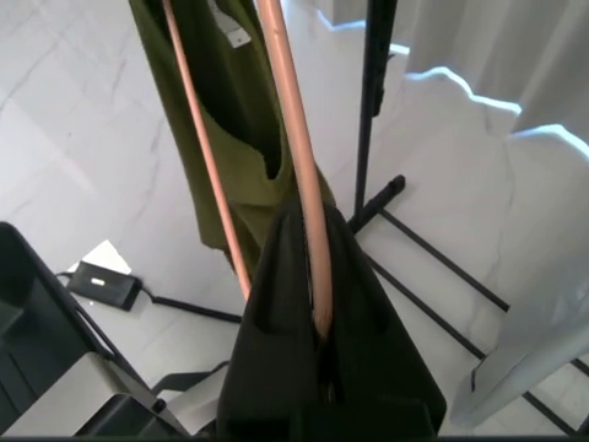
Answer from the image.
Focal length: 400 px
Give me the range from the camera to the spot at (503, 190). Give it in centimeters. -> roughly 122.2 cm
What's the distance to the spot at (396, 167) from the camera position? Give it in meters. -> roughly 1.300 m
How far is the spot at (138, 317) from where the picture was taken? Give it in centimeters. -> roughly 113.5 cm
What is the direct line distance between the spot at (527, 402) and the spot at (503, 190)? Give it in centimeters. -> roughly 58.6 cm
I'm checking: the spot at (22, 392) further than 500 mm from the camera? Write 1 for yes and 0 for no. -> 0
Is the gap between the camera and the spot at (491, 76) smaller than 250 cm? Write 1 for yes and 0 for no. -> 1
